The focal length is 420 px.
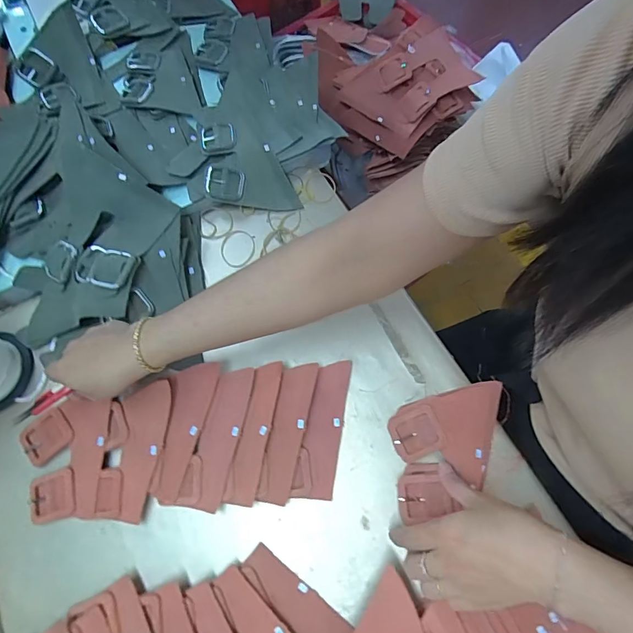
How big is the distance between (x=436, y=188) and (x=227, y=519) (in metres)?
0.382

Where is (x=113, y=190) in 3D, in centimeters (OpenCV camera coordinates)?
(-23.7, -14.8, 48.9)

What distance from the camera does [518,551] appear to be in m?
0.311

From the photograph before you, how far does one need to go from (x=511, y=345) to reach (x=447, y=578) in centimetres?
32.7

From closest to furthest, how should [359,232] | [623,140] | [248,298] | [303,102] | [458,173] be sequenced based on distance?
1. [623,140]
2. [458,173]
3. [359,232]
4. [248,298]
5. [303,102]

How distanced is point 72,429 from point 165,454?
0.111m

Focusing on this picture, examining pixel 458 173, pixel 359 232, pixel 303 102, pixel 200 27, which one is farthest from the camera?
pixel 200 27

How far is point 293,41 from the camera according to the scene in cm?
81.3

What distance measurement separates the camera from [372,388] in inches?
18.59

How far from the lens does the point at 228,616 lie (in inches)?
15.87

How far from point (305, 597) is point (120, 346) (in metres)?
0.297

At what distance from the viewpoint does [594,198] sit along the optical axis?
0.205 m

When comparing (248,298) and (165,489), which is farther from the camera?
(165,489)

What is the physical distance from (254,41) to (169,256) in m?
0.363

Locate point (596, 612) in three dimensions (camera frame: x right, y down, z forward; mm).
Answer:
(187, 196, 281)

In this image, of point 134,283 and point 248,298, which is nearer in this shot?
point 248,298

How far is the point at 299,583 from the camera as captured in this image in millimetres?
422

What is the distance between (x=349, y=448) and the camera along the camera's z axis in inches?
17.90

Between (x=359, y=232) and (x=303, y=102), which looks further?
(x=303, y=102)

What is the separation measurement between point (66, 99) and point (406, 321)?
1.830 feet

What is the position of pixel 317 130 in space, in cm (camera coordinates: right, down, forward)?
(0.2, -25.1, 54.4)

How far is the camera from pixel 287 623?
40.4 cm

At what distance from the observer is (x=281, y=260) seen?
1.184ft
